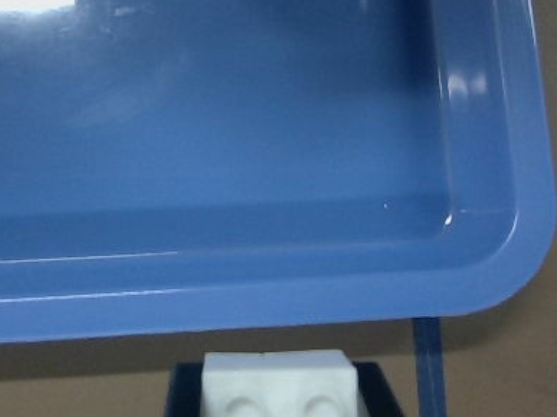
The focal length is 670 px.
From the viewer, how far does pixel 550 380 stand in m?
0.253

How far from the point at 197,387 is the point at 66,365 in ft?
0.367

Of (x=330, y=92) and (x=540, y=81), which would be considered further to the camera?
(x=330, y=92)

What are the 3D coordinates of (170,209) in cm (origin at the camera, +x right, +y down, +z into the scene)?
(-3.9, 0.0, 24.2)

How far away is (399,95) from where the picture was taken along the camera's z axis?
0.839ft

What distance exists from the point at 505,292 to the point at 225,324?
0.091 meters

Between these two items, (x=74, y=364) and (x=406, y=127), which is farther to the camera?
(x=406, y=127)

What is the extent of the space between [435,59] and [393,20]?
2.2 cm

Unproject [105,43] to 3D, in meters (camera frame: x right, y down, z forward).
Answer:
(-0.065, -0.062, 0.244)

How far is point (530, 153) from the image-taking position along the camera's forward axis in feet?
0.746

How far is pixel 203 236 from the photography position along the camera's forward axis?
24.2cm

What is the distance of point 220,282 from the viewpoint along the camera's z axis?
0.707ft

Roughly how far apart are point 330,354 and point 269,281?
0.071 metres

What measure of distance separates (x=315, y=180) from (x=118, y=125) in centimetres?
7.6

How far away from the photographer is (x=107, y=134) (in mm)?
241

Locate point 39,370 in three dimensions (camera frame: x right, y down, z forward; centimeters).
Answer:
(-8.3, 5.6, 23.2)

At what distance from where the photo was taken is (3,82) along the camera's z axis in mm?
238

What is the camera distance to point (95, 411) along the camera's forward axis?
23.3cm

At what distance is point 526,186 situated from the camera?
226 mm

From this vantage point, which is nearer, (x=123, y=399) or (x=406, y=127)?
(x=123, y=399)

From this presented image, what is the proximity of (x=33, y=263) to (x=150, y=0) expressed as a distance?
0.350ft
